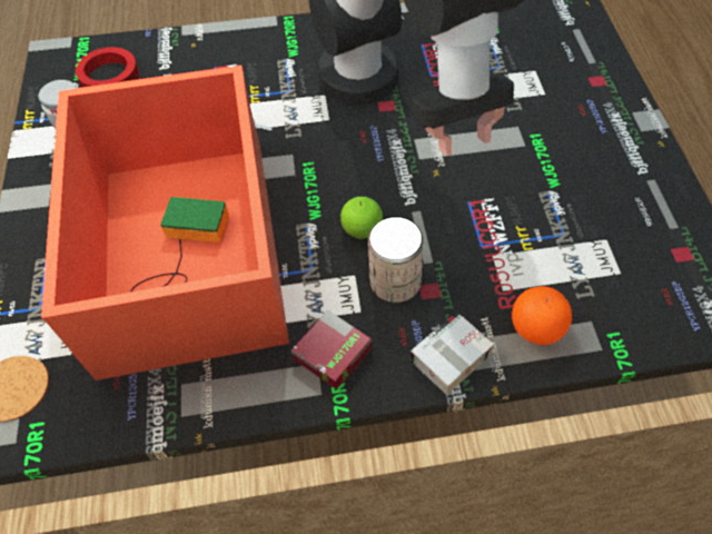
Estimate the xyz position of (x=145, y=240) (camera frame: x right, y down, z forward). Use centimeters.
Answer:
(-31.9, -4.0, 106.1)

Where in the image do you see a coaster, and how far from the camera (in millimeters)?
(11, 388), 933 millimeters

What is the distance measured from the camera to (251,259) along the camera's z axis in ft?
3.39

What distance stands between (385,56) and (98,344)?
0.70 meters

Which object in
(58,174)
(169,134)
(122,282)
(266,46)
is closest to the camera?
(58,174)

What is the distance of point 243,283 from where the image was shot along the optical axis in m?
0.81

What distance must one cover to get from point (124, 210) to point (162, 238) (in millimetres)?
89

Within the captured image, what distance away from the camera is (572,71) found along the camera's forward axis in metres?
1.24

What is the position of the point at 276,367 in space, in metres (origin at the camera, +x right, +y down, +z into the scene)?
(-0.107, 0.136, 0.935)

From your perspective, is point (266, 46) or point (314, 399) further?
point (266, 46)

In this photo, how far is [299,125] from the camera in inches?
46.80

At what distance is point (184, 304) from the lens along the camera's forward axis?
2.715ft

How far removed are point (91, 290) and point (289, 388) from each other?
29.9 centimetres

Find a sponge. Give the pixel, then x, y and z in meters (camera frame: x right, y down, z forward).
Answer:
(195, 219), at (-0.238, -0.070, 1.033)

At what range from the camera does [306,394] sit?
912 mm

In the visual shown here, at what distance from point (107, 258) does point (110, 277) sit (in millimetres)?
36

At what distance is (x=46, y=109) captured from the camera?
3.634ft

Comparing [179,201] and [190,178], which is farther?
[190,178]

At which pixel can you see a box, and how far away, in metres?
(332, 349), 0.913 metres

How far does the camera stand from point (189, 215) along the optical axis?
40.88 inches
